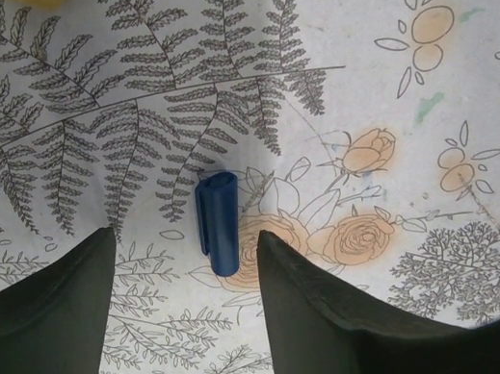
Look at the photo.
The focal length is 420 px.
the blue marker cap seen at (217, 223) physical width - 1.5 cm.
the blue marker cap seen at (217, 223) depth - 14.4 cm.
